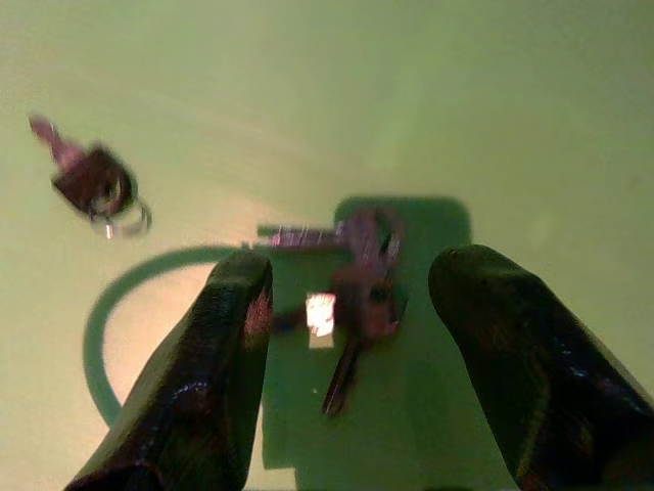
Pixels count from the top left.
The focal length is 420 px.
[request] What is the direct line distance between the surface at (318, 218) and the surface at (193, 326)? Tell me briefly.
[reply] Around 7.1 cm.
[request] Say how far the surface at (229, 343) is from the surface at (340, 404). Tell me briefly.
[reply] About 6.7 cm apart.
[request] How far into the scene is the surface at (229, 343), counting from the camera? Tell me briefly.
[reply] Maybe 6.5 cm.
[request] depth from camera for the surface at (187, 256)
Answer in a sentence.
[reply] I'd estimate 12.7 cm.
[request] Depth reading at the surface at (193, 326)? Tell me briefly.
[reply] Maybe 6.7 cm.
